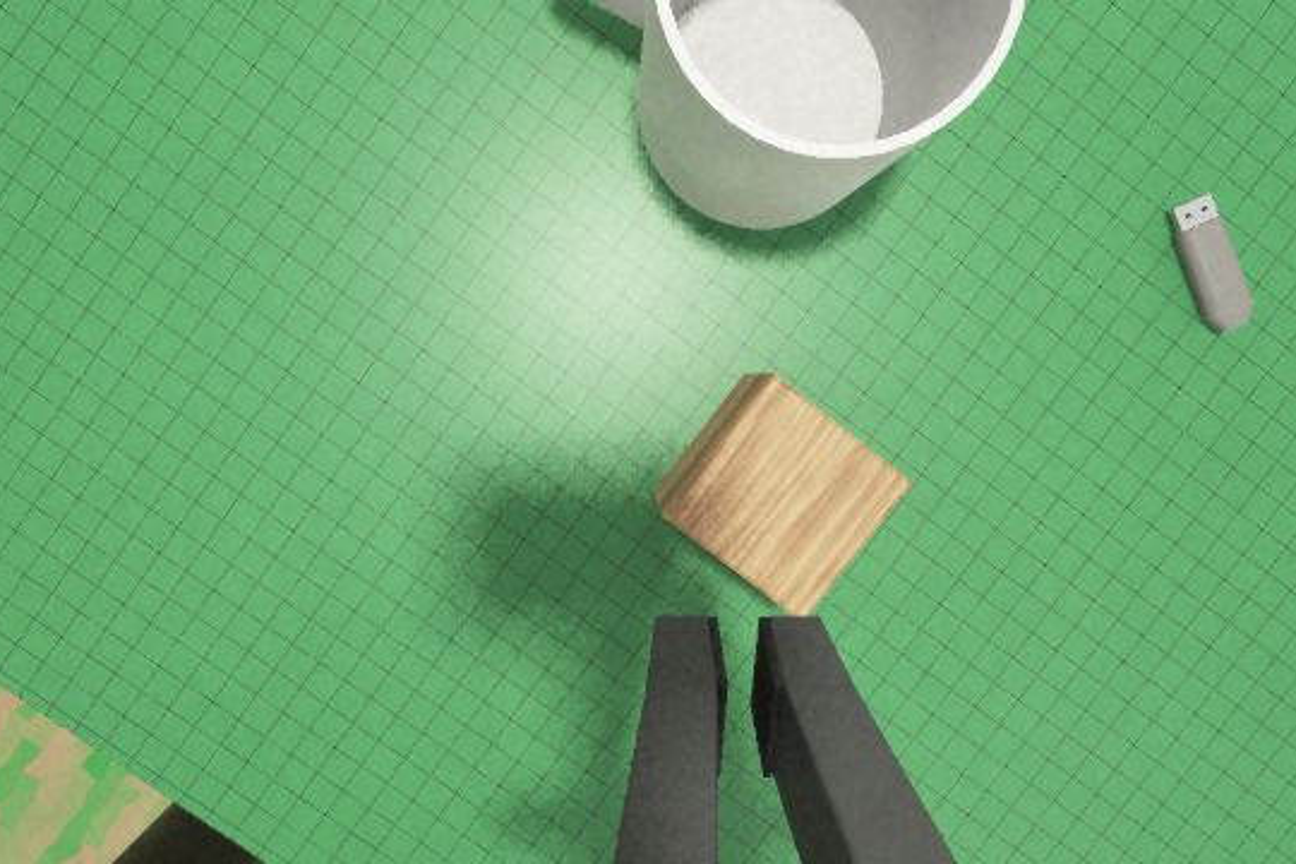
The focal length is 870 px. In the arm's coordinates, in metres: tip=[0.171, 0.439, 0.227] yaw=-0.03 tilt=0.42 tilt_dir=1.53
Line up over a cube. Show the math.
Cube: at (778, 490)
Going straight down, the gripper lands at: (671, 518)
Error right in the image ≈ 0.027 m
Error up in the image ≈ 0.018 m
Image right, in the arm's axes = (cos(yaw), sin(yaw)) = (cos(-0.03), sin(-0.03)) = (1.000, -0.030)
Image up, in the arm's axes = (-sin(yaw), cos(yaw)) = (0.030, 1.000)
Move = error right × image right + error up × image up = 0.027 × (1.000, -0.030) + 0.018 × (0.030, 1.000) = (0.028, 0.017) m
Goal = tip + move = (0.171, 0.439) + (0.028, 0.017) = (0.199, 0.456) m
Length of the move = √(0.028² + 0.017²) = 0.033 m
Lined up to begin with (within 0.02 m)? 0.033 ≥ 0.02, so no
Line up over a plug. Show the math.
Plug: at (1210, 265)
Going straight down, the gripper lands at: (671, 518)
Error right in the image ≈ 0.188 m
Error up in the image ≈ 0.093 m
Image right, in the arm's axes = (cos(yaw), sin(yaw)) = (cos(-0.03), sin(-0.03)) = (1.000, -0.030)
Image up, in the arm's axes = (-sin(yaw), cos(yaw)) = (0.030, 1.000)
Move = error right × image right + error up × image up = 0.188 × (1.000, -0.030) + 0.093 × (0.030, 1.000) = (0.191, 0.087) m
Goal = tip + move = (0.171, 0.439) + (0.191, 0.087) = (0.362, 0.526) m
Length of the move = √(0.191² + 0.087²) = 0.210 m
Lined up to begin with (within 0.02 m)? 0.210 ≥ 0.02, so no
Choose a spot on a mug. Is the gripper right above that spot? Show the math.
Mug: at (802, 92)
Going straight down, the gripper lands at: (671, 518)
Error right in the image ≈ 0.043 m
Error up in the image ≈ 0.151 m
Image right, in the arm's axes = (cos(yaw), sin(yaw)) = (cos(-0.03), sin(-0.03)) = (1.000, -0.030)
Image up, in the arm's axes = (-sin(yaw), cos(yaw)) = (0.030, 1.000)
Move = error right × image right + error up × image up = 0.043 × (1.000, -0.030) + 0.151 × (0.030, 1.000) = (0.048, 0.150) m
Goal = tip + move = (0.171, 0.439) + (0.048, 0.150) = (0.219, 0.589) m
Length of the move = √(0.048² + 0.150²) = 0.157 m
Lined up (within 0.02 m)? 0.157 ≥ 0.02, so no
